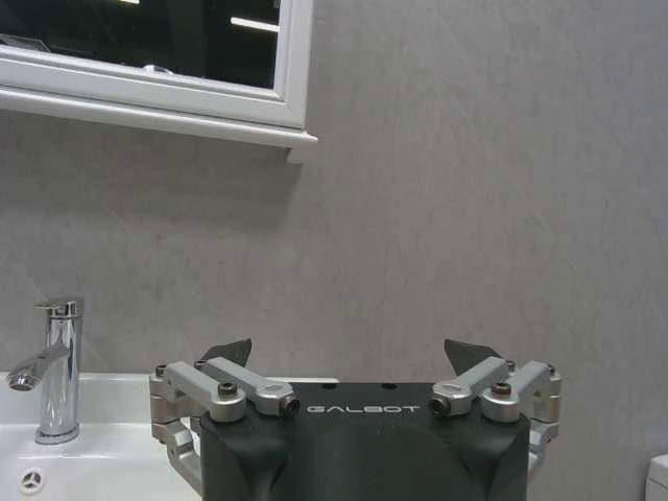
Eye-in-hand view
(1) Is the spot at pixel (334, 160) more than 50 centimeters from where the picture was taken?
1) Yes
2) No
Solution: 1) Yes
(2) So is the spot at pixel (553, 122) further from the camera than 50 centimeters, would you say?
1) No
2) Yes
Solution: 2) Yes
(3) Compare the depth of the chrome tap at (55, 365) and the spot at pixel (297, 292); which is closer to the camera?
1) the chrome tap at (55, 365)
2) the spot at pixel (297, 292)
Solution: 1) the chrome tap at (55, 365)
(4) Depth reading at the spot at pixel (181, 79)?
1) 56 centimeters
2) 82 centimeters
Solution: 1) 56 centimeters
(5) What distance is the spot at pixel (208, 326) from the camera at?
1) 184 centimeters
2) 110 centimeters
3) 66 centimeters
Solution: 3) 66 centimeters
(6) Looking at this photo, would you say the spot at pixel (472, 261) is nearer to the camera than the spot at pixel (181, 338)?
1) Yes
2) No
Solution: 2) No
